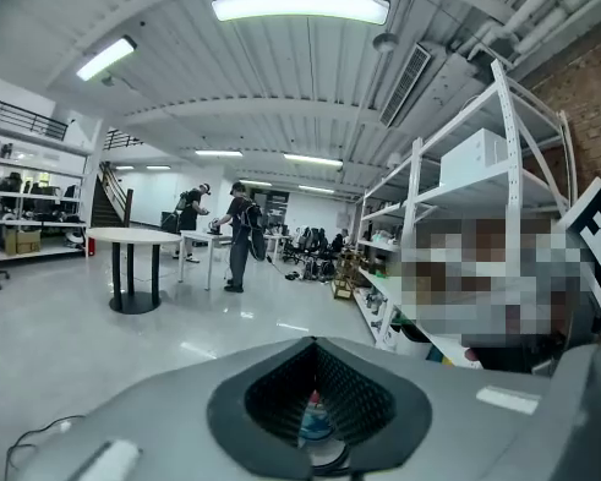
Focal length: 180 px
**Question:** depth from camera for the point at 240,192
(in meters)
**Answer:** About 2.43 m

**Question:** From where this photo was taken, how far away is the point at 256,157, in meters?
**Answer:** About 4.66 m

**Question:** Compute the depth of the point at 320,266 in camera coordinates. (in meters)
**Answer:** About 4.16 m

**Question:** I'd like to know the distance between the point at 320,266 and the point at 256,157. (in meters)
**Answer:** About 3.26 m

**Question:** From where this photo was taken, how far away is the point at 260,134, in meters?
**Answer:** About 3.55 m

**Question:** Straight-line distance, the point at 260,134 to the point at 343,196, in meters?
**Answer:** About 2.72 m

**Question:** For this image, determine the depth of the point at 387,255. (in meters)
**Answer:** About 3.00 m

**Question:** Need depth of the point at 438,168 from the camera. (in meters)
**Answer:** About 1.40 m

